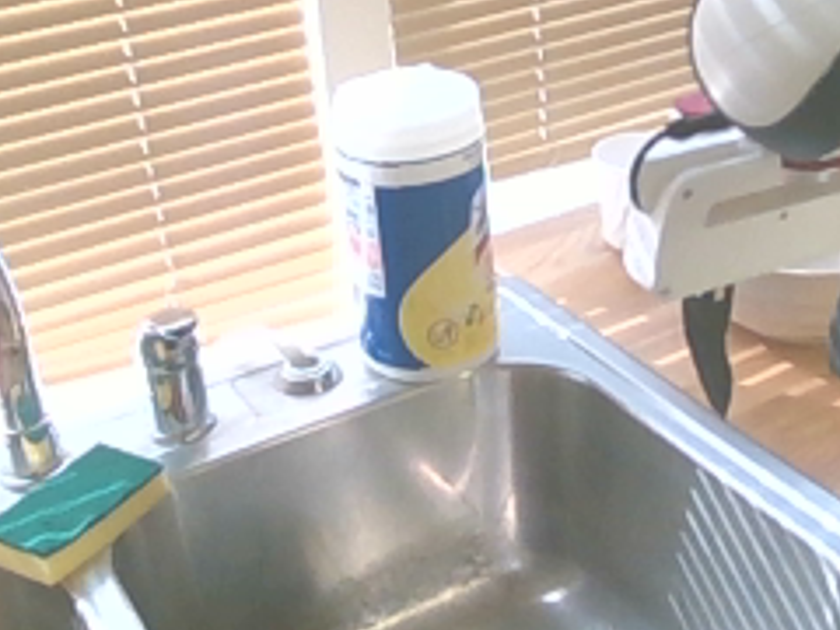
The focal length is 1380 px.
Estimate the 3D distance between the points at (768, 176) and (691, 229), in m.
0.050
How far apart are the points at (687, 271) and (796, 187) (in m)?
0.074
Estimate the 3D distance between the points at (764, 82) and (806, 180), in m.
0.194
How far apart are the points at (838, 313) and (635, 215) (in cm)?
17.2
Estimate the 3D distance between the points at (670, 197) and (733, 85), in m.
0.142
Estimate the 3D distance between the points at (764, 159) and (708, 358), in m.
0.132
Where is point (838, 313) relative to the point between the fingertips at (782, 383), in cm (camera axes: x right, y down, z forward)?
3.4, -4.1, 0.2
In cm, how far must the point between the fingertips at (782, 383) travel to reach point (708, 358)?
6.4
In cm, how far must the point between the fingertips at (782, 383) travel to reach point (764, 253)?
11.3
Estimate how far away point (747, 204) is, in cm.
72.6
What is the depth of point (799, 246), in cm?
75.0
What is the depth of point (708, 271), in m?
0.732
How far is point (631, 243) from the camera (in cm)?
73.2
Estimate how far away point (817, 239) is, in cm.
75.3
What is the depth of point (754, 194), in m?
0.725
